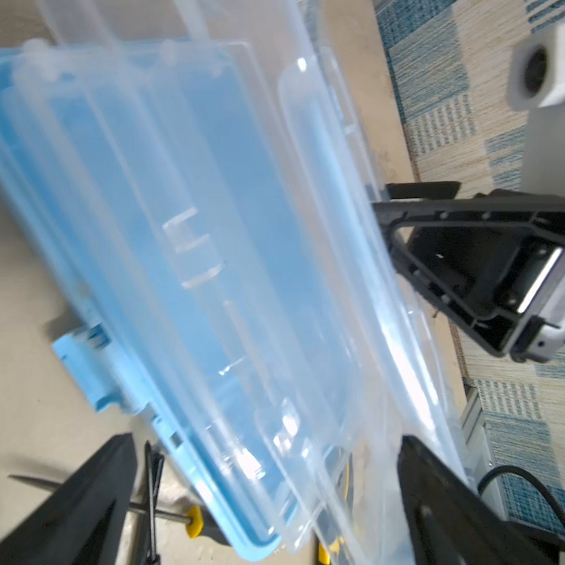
to reach the black-and-yellow screwdriver located at (199,522) the gripper should move how much each direction in its frame
[A] right by 4.4cm, then down by 16.0cm, then forward by 6.5cm
[B] left by 4.4cm, then up by 16.0cm, then forward by 6.5cm
[C] left by 4.4cm, then down by 16.0cm, then forward by 6.5cm
[D] right by 4.4cm, then up by 16.0cm, then forward by 6.5cm
C
